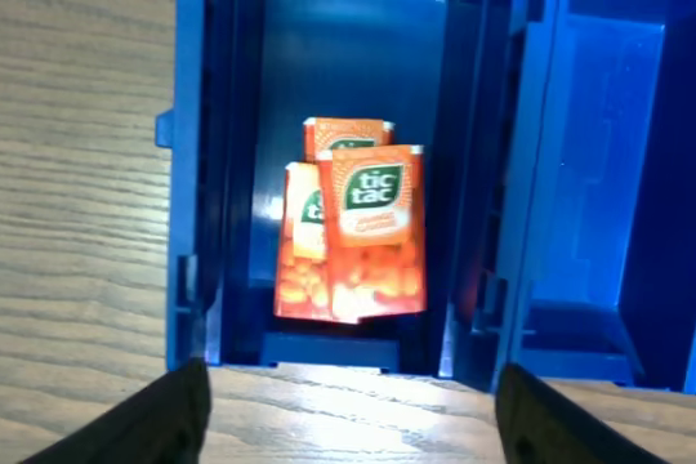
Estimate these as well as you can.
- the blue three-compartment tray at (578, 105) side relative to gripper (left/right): right
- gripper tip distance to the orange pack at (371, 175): 87 millimeters
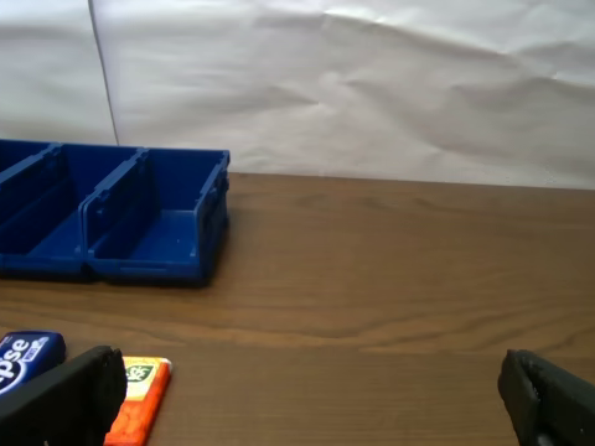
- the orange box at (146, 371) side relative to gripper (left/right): left
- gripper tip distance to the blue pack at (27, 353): 264 millimeters
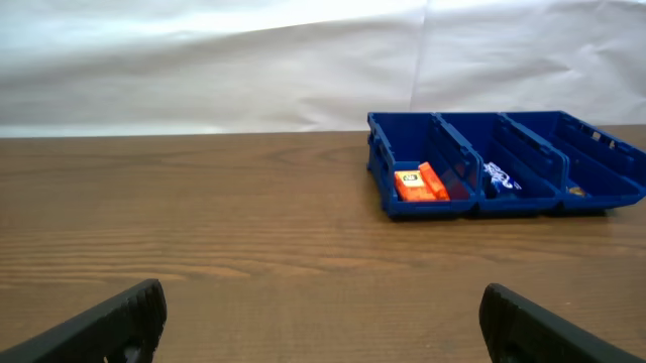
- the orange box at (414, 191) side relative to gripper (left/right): right
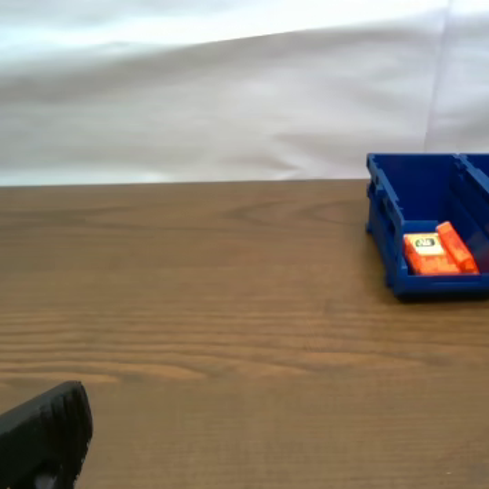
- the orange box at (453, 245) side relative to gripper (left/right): right
